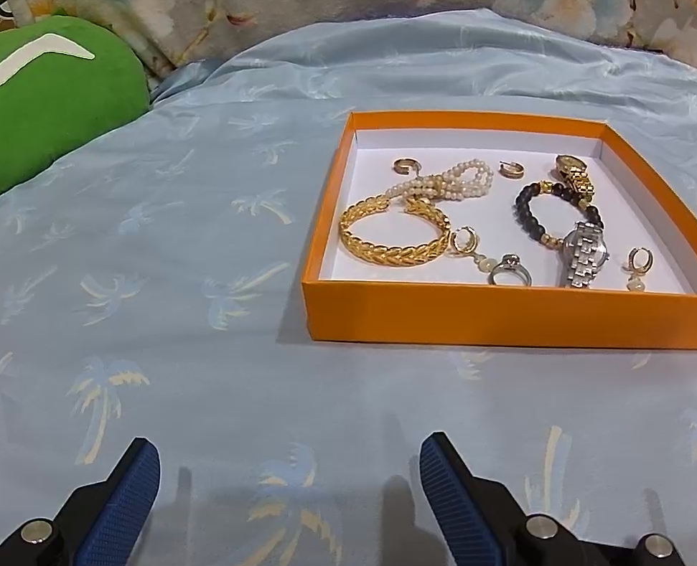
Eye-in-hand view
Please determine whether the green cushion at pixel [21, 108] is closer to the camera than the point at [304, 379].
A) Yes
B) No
B) No
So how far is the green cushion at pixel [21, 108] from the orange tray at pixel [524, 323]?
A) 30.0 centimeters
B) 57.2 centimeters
B) 57.2 centimeters
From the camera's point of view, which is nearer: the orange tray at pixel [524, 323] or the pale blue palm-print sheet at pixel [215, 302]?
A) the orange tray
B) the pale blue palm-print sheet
A) the orange tray
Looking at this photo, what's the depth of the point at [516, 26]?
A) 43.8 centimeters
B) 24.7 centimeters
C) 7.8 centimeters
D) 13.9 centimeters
A) 43.8 centimeters
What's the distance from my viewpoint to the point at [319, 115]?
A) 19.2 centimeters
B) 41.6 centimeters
B) 41.6 centimeters
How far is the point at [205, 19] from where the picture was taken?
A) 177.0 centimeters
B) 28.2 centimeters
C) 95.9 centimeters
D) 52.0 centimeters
D) 52.0 centimeters
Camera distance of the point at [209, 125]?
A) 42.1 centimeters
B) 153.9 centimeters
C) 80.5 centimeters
A) 42.1 centimeters
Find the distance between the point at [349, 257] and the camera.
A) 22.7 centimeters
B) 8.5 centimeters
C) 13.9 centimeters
A) 22.7 centimeters
